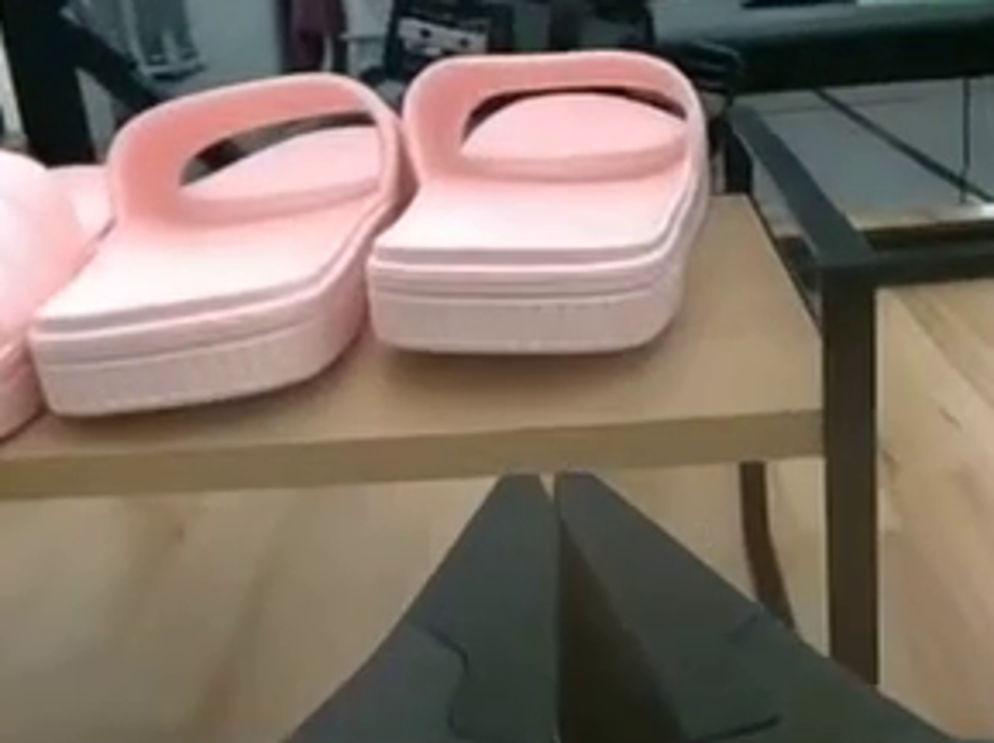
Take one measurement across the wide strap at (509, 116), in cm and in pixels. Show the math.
True size ~ 9.7 cm
Opposite edges: (404, 116), (703, 116)
Size in the image = 703 - 404 = 299 px
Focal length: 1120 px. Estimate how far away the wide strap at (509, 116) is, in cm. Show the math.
Distance from the camera = focal length * true size / size in the image = 1120 * 9.7 / 299 = 36.3 cm
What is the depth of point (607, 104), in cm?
36.5
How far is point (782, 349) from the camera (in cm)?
27.0
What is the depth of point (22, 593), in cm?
50.1
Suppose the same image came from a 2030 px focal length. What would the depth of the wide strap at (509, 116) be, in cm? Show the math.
Distance from the camera = focal length * true size / size in the image = 2030 * 9.7 / 299 = 65.9 cm
